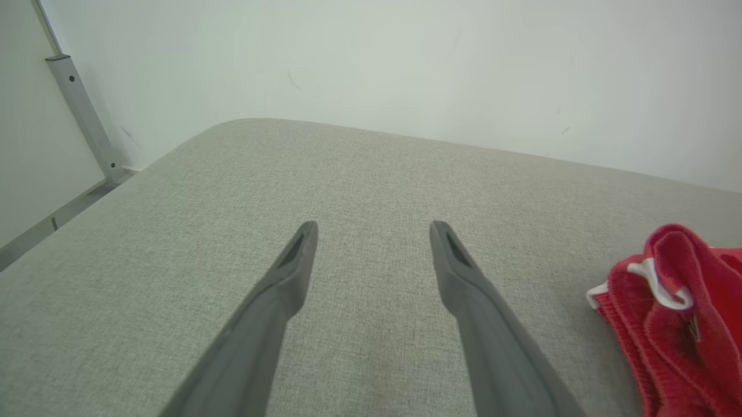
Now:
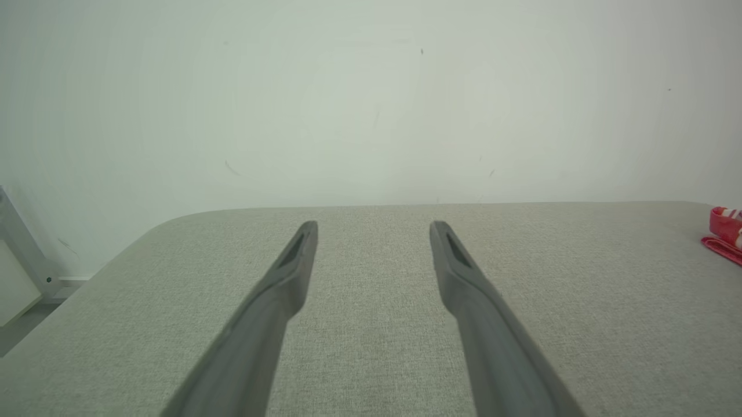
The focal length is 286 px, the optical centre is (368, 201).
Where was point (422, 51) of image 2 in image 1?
out of view
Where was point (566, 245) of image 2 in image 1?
[649, 212]
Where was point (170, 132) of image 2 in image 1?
[236, 32]
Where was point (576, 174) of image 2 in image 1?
[661, 149]
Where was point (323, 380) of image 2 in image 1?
[387, 281]
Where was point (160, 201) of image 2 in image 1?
[220, 105]
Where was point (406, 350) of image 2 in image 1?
hidden
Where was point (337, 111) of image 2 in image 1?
[412, 31]
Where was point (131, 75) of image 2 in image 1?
out of view
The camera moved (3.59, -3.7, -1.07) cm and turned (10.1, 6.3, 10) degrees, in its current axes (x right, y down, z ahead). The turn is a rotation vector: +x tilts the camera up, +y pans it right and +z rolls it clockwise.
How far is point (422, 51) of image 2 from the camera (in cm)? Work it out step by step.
Same point in image 1: out of view, so can't triangulate
Estimated depth ≈ 51.4 cm
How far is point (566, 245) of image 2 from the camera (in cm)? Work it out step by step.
Same point in image 1: (649, 212)
Lens distortion: too large to triangulate
Estimated depth ≈ 33.7 cm
